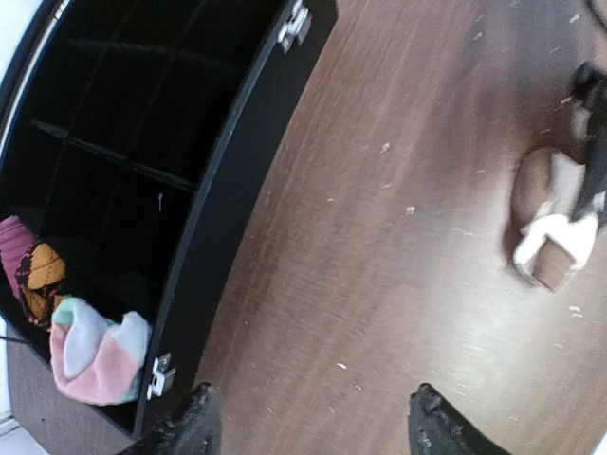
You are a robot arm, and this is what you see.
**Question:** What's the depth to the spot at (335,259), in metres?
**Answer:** I'd estimate 0.22 metres.

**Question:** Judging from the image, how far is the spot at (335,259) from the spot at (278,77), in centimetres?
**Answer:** Close to 12 centimetres.

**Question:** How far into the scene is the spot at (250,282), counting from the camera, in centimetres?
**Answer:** About 23 centimetres from the camera.

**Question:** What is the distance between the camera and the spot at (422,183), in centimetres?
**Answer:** That's 21 centimetres.

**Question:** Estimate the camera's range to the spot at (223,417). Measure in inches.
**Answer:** Depth: 9 inches.

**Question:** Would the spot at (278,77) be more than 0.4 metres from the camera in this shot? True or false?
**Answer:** False.

